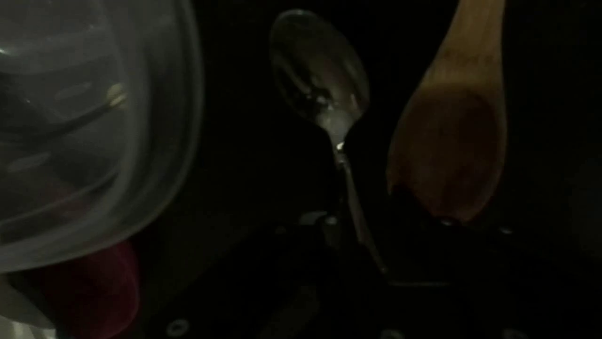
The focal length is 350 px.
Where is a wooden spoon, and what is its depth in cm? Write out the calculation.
Location: (447, 150)
Opposite edges: (416, 89), (506, 120)
Apparent span = sqrt((506 - 416)^2 + (120 - 89)^2) = 95 px
Actual span ≈ 3.7 cm
Depth = focal length * actual span / apparent span = 350 * 3.7 / 95 = 13.6 cm
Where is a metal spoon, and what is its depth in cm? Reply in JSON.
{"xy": [320, 66], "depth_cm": 13.6}
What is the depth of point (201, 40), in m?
0.13
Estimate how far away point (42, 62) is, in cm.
14.1
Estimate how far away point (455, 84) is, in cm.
12.7
